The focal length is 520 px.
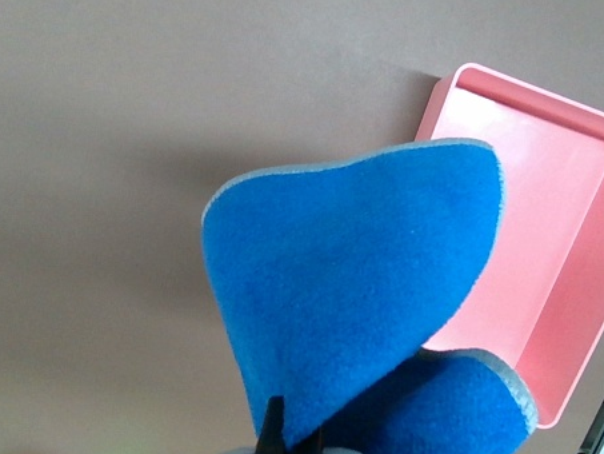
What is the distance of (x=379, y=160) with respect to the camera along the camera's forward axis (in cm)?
18.5

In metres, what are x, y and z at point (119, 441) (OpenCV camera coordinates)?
(-0.230, 0.270, 0.657)

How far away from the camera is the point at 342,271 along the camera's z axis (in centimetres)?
15.8

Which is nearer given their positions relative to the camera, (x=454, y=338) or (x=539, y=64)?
(x=539, y=64)

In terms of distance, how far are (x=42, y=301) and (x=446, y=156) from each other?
56.3 centimetres

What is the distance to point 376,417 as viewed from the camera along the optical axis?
0.158 m

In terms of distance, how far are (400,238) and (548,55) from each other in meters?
0.482

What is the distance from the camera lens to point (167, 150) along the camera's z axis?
565 mm

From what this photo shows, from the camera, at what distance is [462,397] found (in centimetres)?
15.8

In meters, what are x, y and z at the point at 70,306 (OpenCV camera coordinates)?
(-0.268, 0.092, 0.610)

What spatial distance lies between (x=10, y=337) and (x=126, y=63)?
13.69 inches

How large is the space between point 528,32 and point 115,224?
494 millimetres

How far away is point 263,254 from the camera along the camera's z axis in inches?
6.88

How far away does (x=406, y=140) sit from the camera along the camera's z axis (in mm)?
561

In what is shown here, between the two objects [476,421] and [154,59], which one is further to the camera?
[154,59]

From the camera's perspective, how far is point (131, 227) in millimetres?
586

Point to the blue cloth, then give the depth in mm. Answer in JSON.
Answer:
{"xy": [355, 274], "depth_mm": 156}

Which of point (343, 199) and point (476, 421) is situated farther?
point (343, 199)
